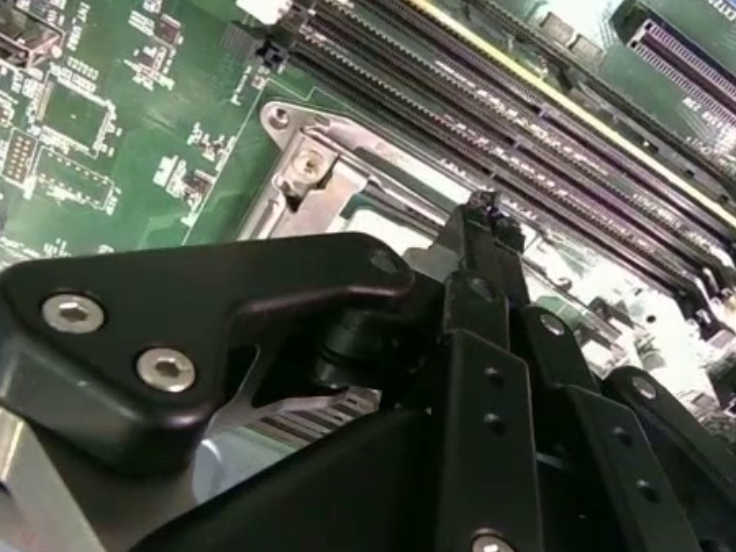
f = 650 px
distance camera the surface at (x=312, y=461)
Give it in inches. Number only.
3.0
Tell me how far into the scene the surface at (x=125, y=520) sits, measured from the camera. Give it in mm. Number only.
68
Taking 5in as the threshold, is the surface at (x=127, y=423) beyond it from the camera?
No.
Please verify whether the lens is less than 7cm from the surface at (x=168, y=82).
No.
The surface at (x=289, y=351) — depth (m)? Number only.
0.107
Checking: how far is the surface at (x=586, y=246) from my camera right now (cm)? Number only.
18.2
